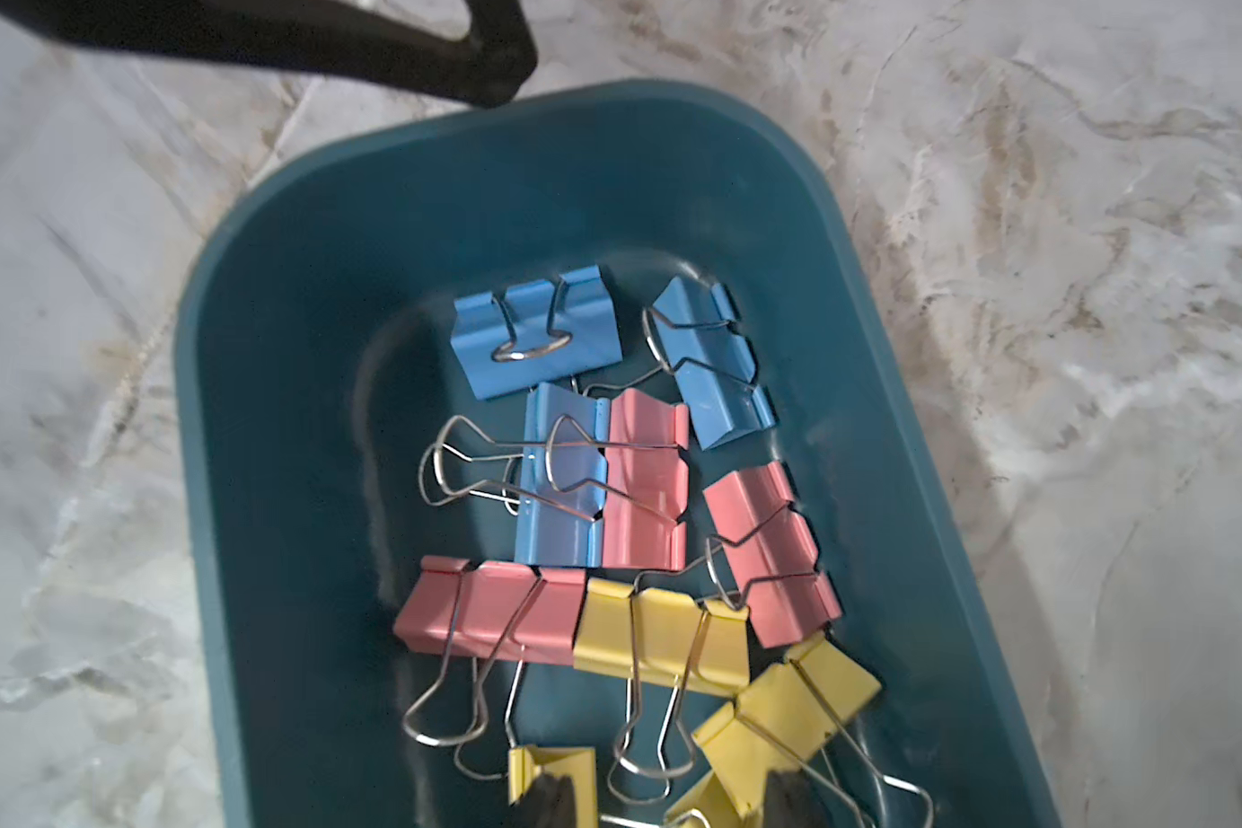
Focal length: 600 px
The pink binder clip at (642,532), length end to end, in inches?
Roughly 2.0 inches.
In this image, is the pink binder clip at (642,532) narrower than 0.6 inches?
No.
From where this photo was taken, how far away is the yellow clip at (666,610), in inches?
Roughly 7.3 inches.
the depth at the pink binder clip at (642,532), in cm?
Roughly 18.8 centimeters.
